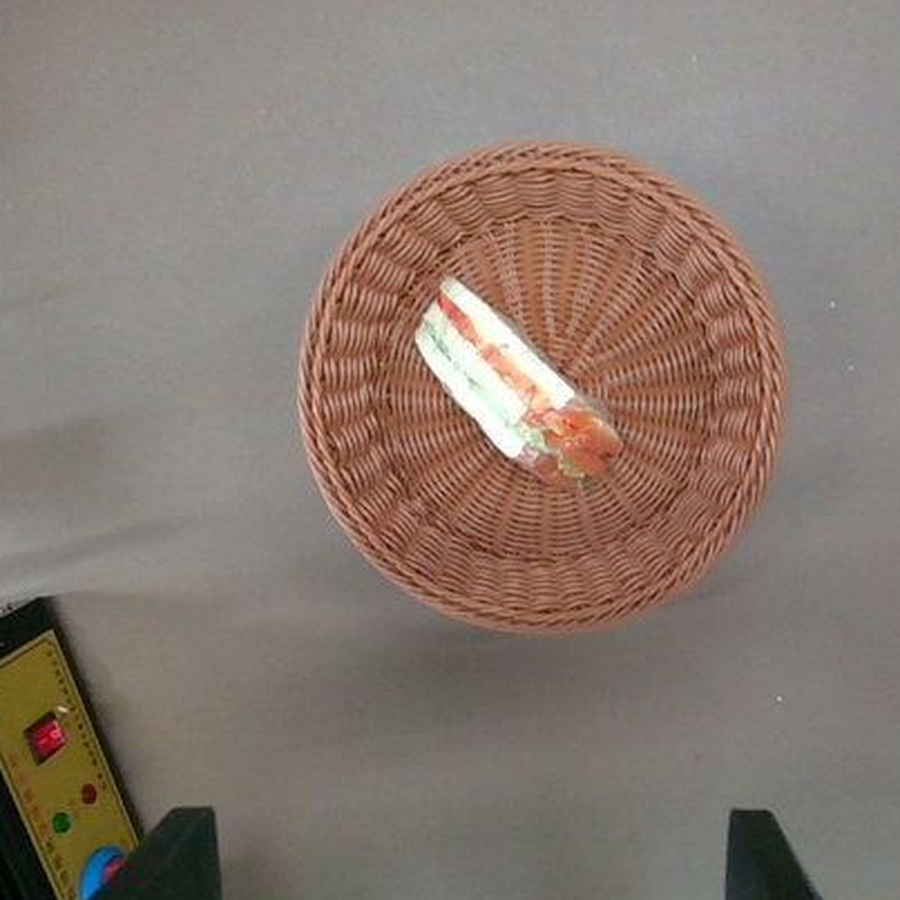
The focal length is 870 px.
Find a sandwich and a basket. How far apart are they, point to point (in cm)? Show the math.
Sandwich: at (512, 385), depth ~ 46.4 cm
Basket: at (362, 492), depth ~ 55.1 cm
Offset across the image ~ 11.1 cm
Depth offset = 55.1 - 46.4 = 8.7 cm
Straight-line distance = sqrt(offset across the image**2 + depth offset**2) = sqrt(11.1**2 + 8.7**2) = 14.1 cm
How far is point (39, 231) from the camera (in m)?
0.554
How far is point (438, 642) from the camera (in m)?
0.620
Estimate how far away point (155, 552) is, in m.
0.608
